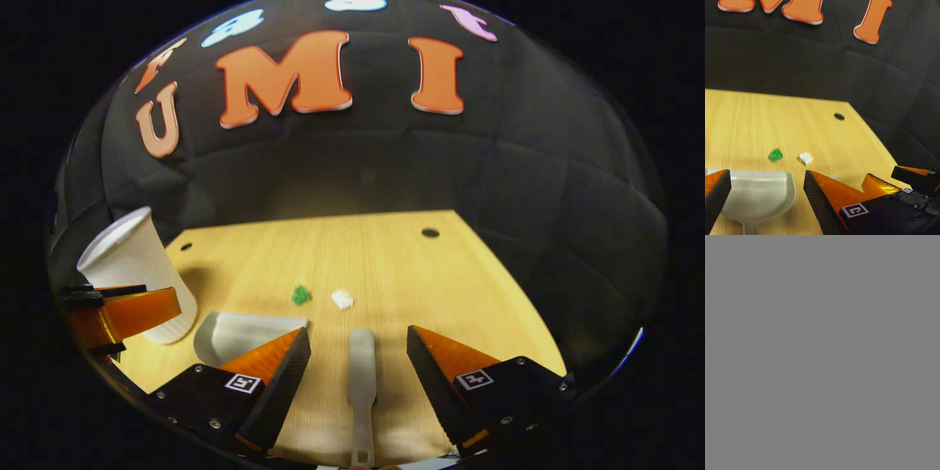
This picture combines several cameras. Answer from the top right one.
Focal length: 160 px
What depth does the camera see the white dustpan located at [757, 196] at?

21.0 cm

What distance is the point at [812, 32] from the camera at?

40.7 cm

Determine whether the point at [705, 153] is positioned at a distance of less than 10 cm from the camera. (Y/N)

N

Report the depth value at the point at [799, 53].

45.5 cm

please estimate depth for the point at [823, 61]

48.6 cm

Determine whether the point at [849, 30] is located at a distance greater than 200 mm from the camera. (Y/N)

Y

